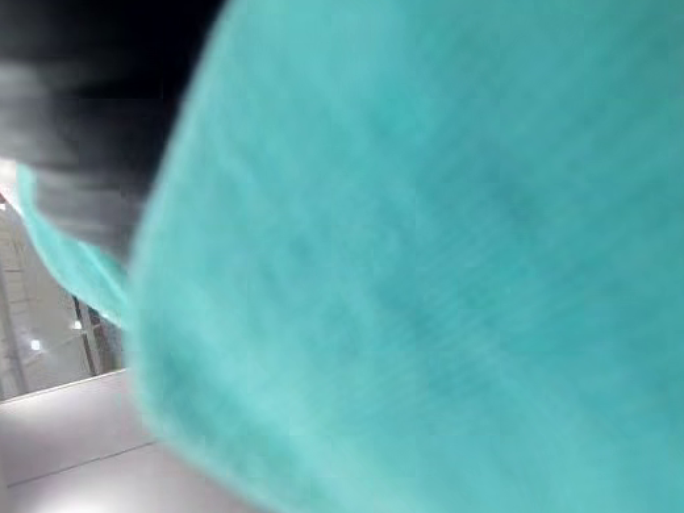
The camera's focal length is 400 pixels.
**Depth to point column 209, row 107, please. (Unit: centimetres)**
5.4

**What's the depth to point column 250, row 209 (centimetres)?**
5.4

**Need the farther of point column 283, row 37 and point column 169, row 325 from the camera.**
point column 169, row 325

**Point column 283, row 37 and point column 209, row 107: distance (centimetres)?**
1.5

**Need depth of point column 550, row 276 from the camera. (Unit: centimetres)**
4.5

**How far away from the viewer does point column 580, row 172 sit (centimetres)?**
4.1

**Find the distance between point column 201, row 53 and the camera. (Unit: centimetres)**
5.7

**Straight-line distance, point column 580, row 172 to point column 550, row 276 (centimetres)?**
1.1

